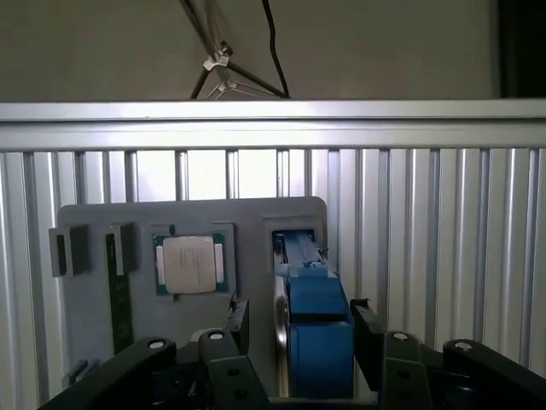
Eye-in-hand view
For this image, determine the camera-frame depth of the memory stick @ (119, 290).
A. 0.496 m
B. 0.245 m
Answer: B.
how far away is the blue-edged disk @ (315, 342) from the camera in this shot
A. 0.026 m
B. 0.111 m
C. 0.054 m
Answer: B.
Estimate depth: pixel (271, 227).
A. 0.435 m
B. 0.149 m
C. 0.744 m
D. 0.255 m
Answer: D.
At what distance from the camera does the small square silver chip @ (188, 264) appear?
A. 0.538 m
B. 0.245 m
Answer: B.
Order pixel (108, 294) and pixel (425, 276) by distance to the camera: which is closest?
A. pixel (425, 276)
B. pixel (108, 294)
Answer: B.
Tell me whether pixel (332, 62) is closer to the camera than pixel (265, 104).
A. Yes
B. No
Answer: B.
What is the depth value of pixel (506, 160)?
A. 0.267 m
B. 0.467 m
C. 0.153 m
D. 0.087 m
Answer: A.
